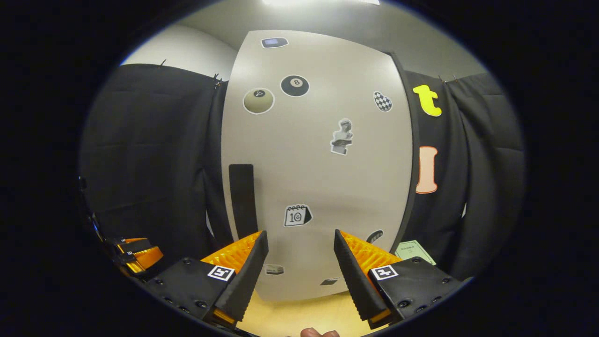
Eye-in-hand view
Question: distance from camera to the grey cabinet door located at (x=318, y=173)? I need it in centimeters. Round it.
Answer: Its depth is about 20 centimeters.

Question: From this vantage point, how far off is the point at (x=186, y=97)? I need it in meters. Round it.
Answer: Roughly 0.77 meters from the viewpoint.

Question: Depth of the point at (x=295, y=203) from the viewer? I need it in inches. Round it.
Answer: Its depth is about 8 inches.

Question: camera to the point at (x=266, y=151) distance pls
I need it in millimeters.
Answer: Around 189 millimeters.

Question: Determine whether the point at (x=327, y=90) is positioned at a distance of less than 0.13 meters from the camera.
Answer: no

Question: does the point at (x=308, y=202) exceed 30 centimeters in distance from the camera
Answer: no

